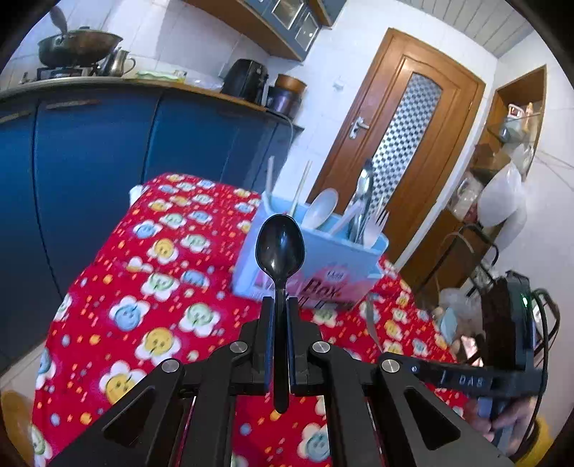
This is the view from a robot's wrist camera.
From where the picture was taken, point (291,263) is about 5.3 inches away.
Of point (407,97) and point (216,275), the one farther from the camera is point (407,97).
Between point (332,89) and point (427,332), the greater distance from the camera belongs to point (332,89).
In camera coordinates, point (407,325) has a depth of 12.7 inches.
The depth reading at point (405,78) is 41.7 inches.
